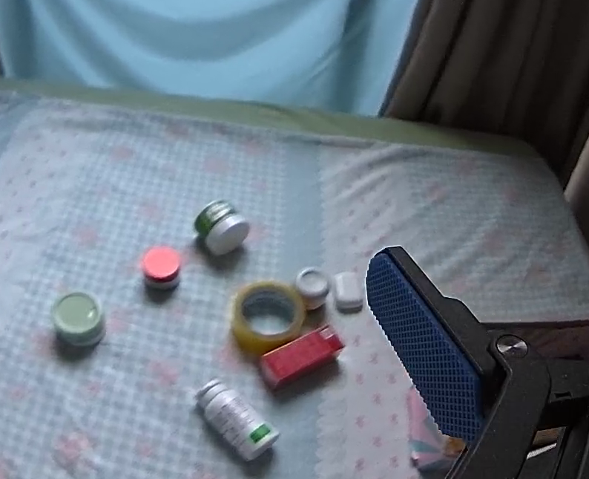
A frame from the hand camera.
[request] Would pixel x=214, y=329 be more than 100 centimetres from the camera in this shot? Return a boolean.
[reply] False
[request] Would pixel x=139, y=474 be more than 30 centimetres from the camera in this shot? Return a boolean.
[reply] True
[request] Would pixel x=518, y=30 be more than 50 centimetres from the camera in this shot? Return a boolean.
[reply] True
